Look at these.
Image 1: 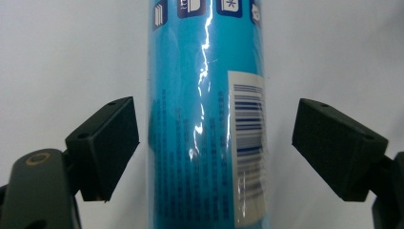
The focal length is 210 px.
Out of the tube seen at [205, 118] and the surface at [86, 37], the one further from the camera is the surface at [86, 37].
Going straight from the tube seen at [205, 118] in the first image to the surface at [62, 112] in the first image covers 10.5 centimeters.
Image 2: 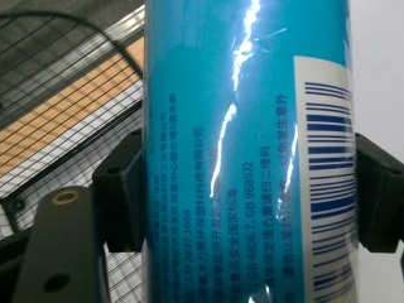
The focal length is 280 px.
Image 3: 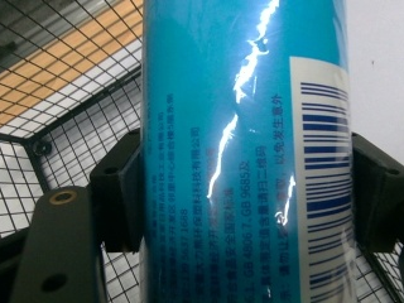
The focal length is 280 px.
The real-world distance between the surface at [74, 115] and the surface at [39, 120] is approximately 3.0 centimeters.
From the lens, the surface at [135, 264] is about 21.6 centimeters away.
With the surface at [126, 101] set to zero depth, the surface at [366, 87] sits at -3.5 centimeters.
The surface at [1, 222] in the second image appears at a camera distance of 29.7 centimeters.
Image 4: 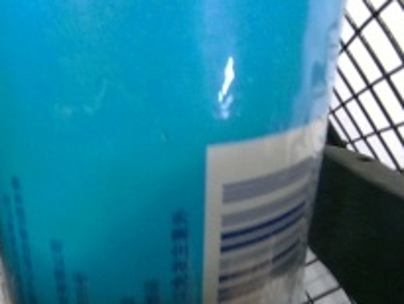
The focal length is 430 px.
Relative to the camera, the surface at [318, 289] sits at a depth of 16.8 centimeters.
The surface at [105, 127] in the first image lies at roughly 7.4 centimeters from the camera.
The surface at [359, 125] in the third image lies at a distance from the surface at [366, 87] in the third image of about 3.1 centimeters.
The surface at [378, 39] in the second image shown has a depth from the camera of 27.9 centimeters.
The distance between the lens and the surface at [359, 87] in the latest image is 17.6 centimeters.
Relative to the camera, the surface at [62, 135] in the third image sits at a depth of 24.5 centimeters.
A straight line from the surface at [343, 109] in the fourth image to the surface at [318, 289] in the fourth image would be 6.8 centimeters long.
